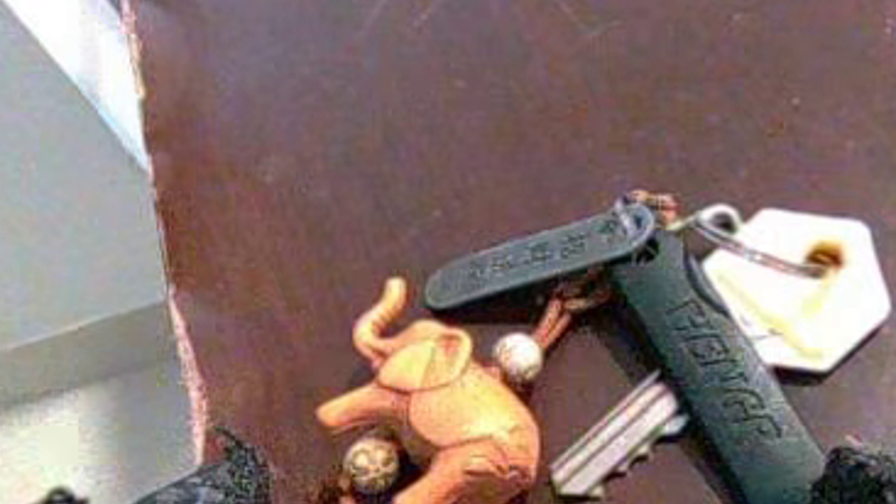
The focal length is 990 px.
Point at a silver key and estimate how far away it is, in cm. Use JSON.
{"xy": [647, 417], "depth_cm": 12.3}
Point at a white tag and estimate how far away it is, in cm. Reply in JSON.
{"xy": [804, 324], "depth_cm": 12.3}
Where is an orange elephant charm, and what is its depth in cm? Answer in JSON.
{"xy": [473, 436], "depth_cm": 11.2}
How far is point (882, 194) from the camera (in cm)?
12.9
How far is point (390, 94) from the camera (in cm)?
16.4
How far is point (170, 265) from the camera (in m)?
0.16
